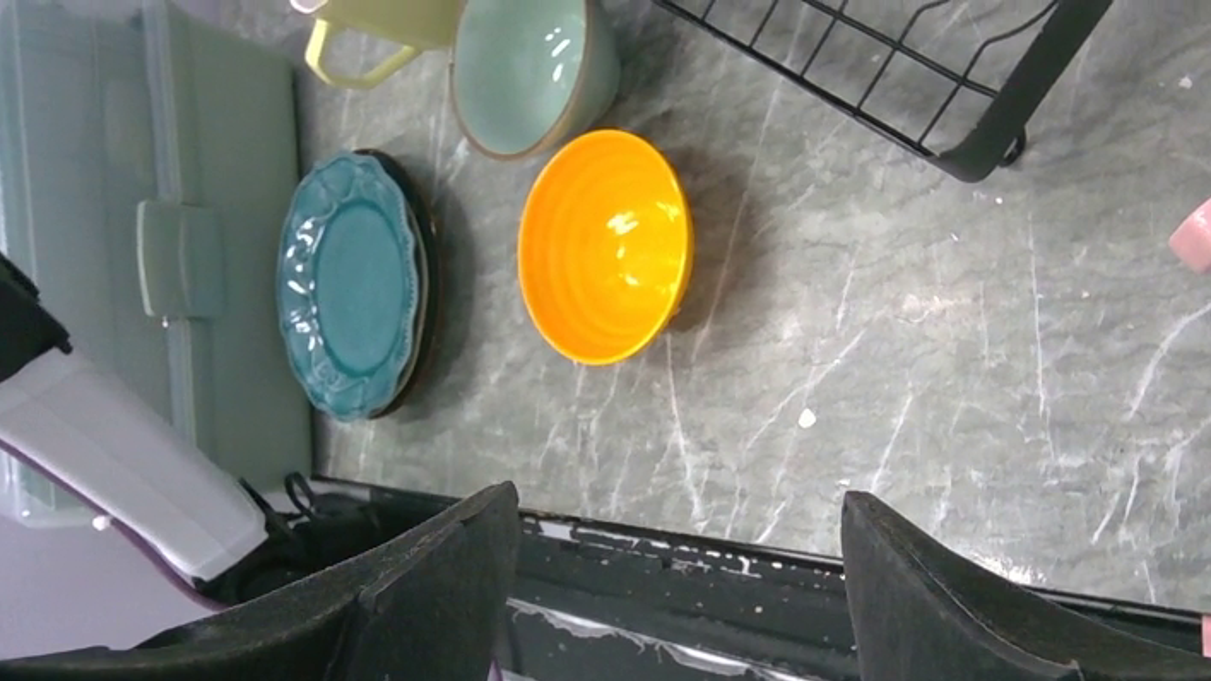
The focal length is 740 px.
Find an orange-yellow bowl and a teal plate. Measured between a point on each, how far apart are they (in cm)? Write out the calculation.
Orange-yellow bowl: pixel (608, 243), depth ≈ 43.9 cm
Teal plate: pixel (346, 252), depth ≈ 59.5 cm
Difference across the image ≈ 23.3 cm
Depth difference = 59.5 - 43.9 = 15.6 cm
Total distance = √(difference across the image² + depth difference²) = √(23.3² + 15.6²) = 28.0 cm
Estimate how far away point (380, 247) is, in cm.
56.5
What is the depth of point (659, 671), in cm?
46.3
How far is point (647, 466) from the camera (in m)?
0.463
